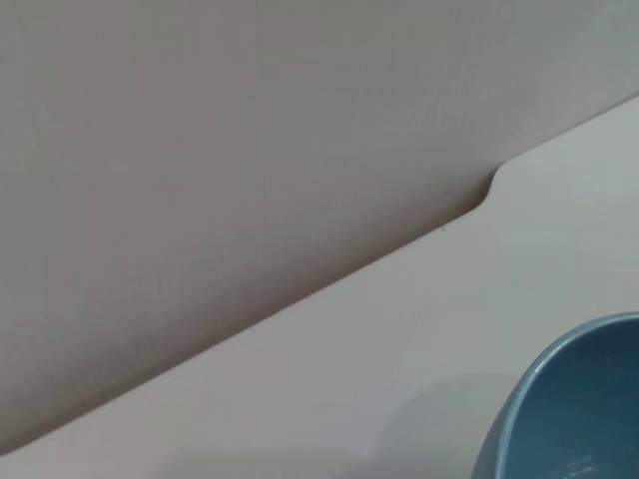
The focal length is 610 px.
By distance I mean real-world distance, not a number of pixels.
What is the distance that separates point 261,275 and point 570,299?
0.589 feet

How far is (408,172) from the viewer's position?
0.370 meters

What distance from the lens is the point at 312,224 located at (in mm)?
346

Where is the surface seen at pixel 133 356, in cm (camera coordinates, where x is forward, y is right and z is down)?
(33.0, -9.7, 6.2)

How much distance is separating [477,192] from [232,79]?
0.243 meters

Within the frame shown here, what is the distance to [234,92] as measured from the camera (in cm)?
25.4

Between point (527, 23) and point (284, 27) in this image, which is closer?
point (284, 27)

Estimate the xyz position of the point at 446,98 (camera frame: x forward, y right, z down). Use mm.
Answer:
(343, 75, -81)

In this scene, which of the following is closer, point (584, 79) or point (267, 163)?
point (267, 163)

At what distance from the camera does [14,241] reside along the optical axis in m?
0.242

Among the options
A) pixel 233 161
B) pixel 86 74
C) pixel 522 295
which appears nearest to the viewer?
pixel 86 74

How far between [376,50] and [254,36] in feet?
0.228

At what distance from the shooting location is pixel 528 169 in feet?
1.434

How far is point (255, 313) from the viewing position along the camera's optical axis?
37.1cm

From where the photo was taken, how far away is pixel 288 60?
0.852ft

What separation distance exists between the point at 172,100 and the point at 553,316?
0.786 feet

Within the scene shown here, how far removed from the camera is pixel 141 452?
290 millimetres

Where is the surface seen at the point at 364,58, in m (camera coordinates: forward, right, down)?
(0.285, 0.024, -0.086)

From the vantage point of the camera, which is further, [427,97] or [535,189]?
[535,189]

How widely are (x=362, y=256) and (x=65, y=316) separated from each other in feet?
0.625

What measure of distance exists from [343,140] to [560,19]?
0.510ft

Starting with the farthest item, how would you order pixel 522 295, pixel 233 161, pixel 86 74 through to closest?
pixel 522 295 > pixel 233 161 > pixel 86 74

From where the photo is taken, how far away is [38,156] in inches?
8.78
